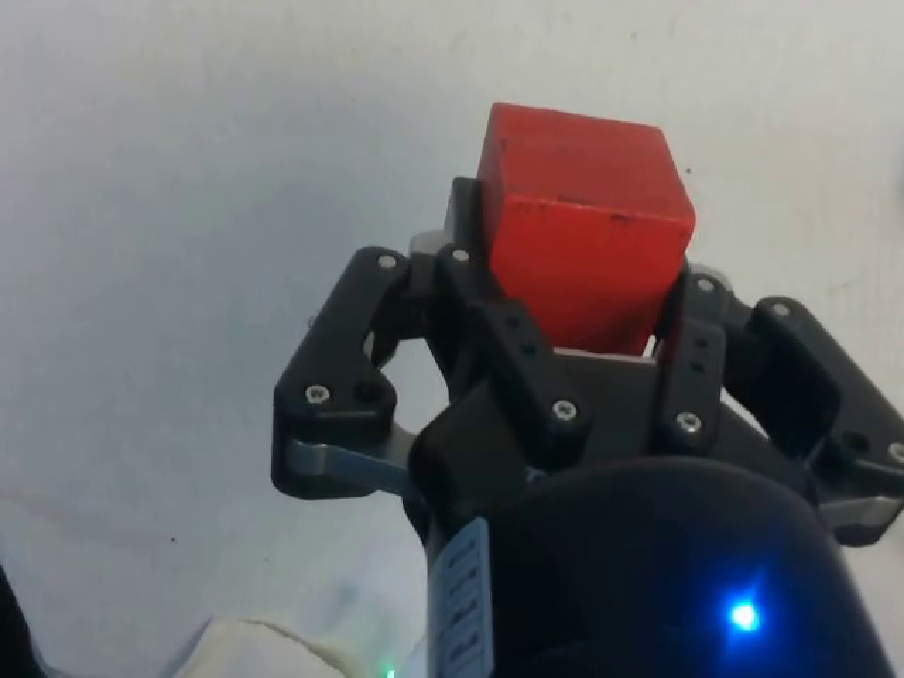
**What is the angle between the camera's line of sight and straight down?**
36 degrees

